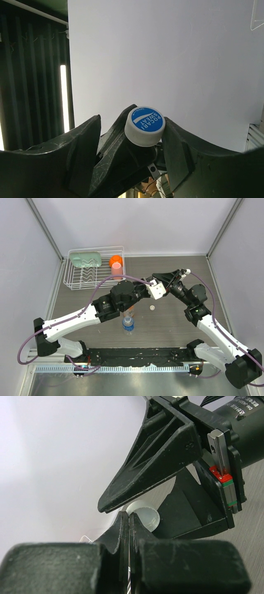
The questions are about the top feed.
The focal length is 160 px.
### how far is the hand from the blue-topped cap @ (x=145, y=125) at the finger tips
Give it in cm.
I'd put it at 2.5 cm.

